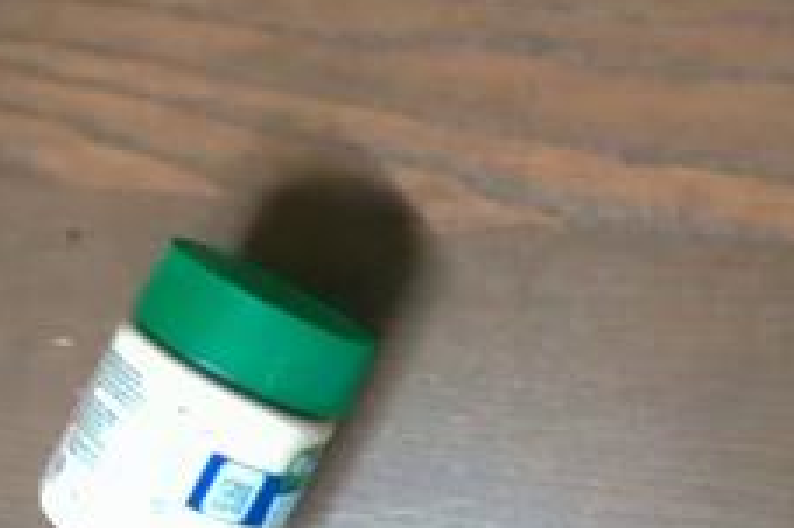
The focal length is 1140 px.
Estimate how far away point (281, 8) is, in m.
0.362
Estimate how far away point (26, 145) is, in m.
0.380
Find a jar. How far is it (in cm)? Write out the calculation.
Pixel: (232, 365)
Endpoints: (99, 370), (307, 485)
Apparent size = sqrt((307 - 99)**2 + (485 - 370)**2) = 238 px
Actual size ~ 6.3 cm
Distance = focal length * actual size / apparent size = 1140 * 6.3 / 238 = 30.2 cm
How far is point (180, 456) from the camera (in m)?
0.292
